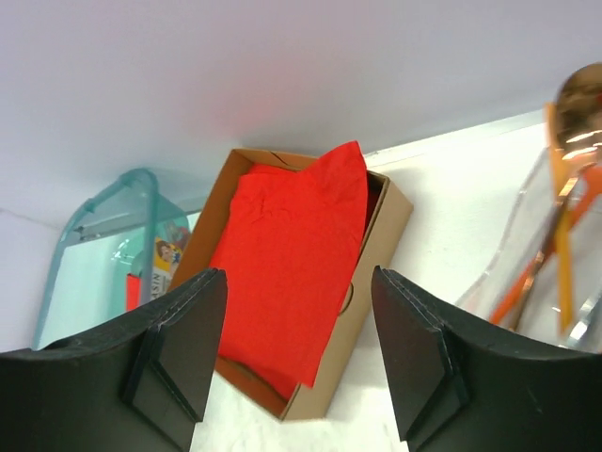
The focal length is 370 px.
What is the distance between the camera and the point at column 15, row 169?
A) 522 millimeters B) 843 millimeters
A
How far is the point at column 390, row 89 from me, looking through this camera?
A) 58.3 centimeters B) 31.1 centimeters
B
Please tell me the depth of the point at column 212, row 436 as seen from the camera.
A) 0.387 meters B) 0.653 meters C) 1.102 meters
A
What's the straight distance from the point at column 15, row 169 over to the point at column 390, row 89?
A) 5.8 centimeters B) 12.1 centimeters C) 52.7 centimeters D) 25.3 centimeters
C
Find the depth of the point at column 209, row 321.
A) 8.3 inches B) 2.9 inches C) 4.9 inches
C
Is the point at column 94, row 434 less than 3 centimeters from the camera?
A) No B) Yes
A
